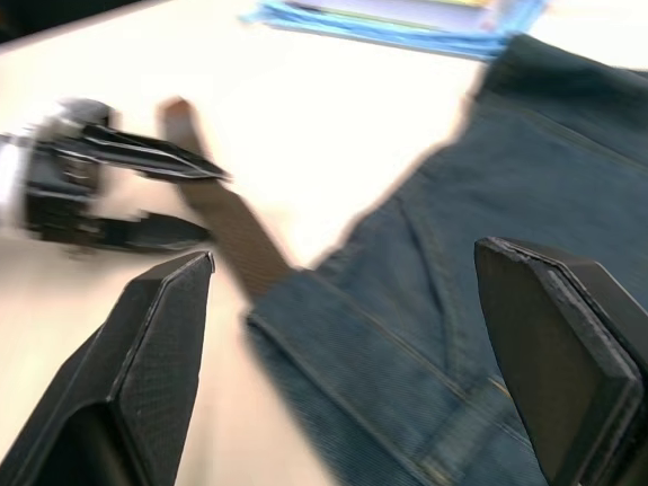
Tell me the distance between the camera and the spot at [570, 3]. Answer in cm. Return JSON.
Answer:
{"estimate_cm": 48.1}
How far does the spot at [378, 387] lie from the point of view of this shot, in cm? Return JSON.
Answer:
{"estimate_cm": 20.5}
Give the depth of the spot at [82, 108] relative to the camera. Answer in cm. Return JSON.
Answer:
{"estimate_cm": 24.3}
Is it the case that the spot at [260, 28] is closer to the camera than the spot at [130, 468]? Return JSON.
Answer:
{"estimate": false}
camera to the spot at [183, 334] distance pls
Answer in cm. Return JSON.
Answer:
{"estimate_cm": 8.0}
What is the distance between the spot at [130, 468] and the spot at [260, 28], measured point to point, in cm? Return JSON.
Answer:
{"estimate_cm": 54.4}
